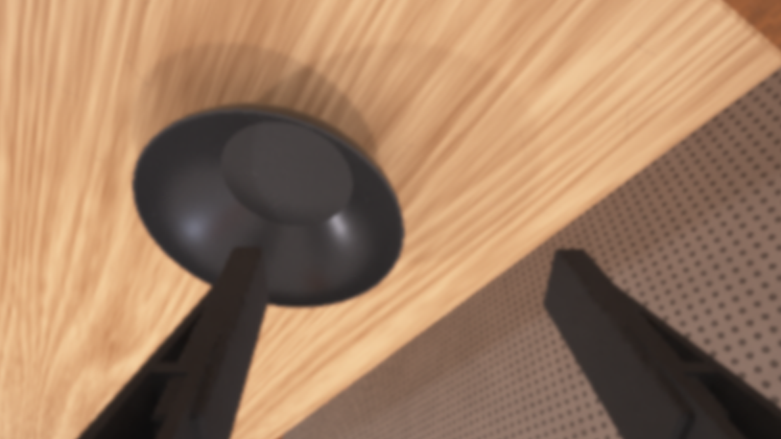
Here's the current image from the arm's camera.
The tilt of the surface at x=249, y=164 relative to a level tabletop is 0 deg.
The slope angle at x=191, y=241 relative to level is 60 deg.
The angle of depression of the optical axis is 46 deg.
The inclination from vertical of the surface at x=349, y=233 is 47 deg.
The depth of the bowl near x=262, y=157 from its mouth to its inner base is 39 mm.
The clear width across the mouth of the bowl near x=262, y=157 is 133 mm.
